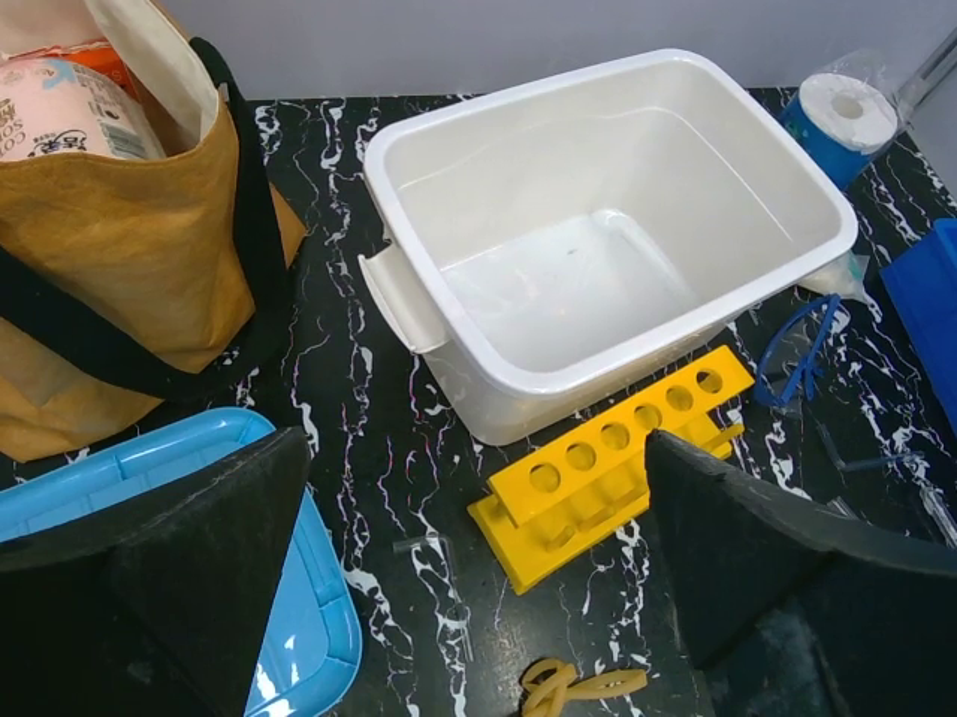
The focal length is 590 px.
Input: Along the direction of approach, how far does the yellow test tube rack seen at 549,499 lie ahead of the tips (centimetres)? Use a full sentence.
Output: In the gripper's forward direction, the gap from the tips to the yellow test tube rack seen at 549,499 measures 10.6 cm.
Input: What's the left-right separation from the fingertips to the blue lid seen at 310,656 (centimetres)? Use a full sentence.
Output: Centering the tool tip on the blue lid seen at 310,656 calls for a sideways translation of 11.9 cm left.
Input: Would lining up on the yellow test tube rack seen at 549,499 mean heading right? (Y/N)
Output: Y
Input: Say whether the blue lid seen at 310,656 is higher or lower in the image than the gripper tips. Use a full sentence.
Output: In the image, the blue lid seen at 310,656 appears lower than the gripper tips.
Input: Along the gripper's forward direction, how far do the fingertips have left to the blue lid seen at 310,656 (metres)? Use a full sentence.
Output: Projected onto the approach axis, the distance from the fingertips to the blue lid seen at 310,656 comes to 0.025 m.
